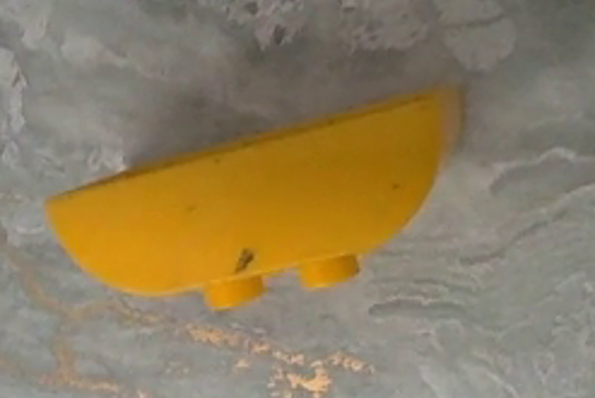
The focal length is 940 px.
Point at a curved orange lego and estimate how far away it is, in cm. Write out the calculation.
Pixel: (302, 199)
Edge pixels: (81, 267), (437, 172)
Size in pixels = sqrt((437 - 81)^2 + (267 - 172)^2) = 368 px
True size: about 5.7 cm
Distance = focal length * true size / size in pixels = 940 * 5.7 / 368 = 14.6 cm
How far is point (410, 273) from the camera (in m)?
0.168
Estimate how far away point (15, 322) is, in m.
0.186
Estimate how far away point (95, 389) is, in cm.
18.5
